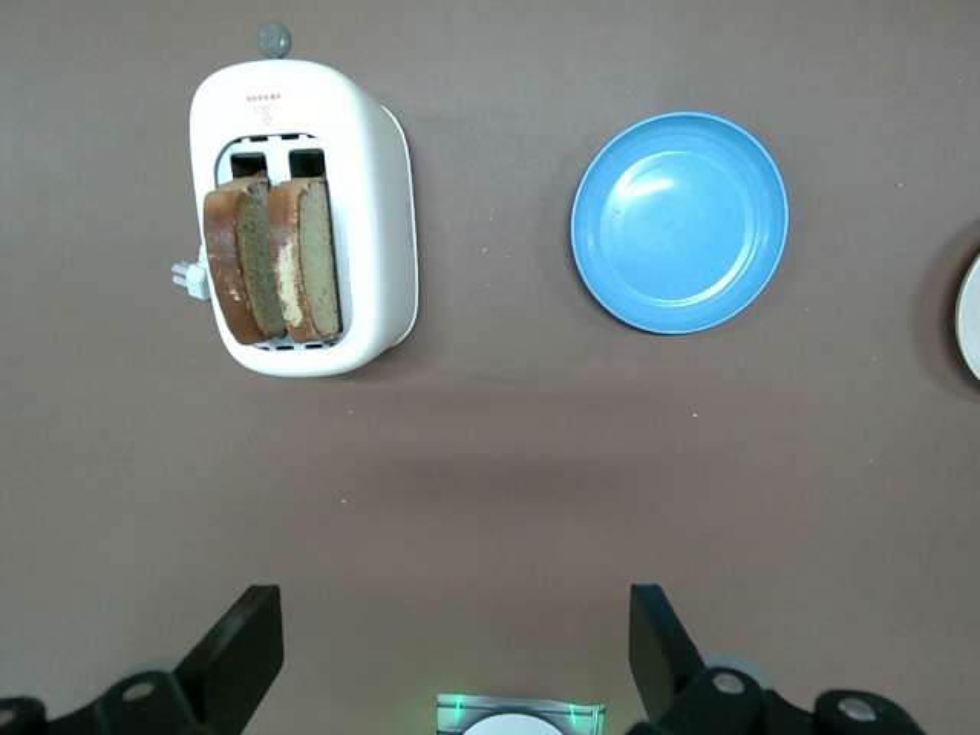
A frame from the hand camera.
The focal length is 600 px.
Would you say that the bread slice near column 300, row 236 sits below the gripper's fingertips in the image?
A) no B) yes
A
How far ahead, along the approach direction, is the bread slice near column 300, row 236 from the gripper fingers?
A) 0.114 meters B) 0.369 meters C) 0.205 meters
C
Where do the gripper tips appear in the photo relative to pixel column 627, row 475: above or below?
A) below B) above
A
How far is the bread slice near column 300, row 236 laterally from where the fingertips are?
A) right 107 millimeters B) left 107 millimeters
B
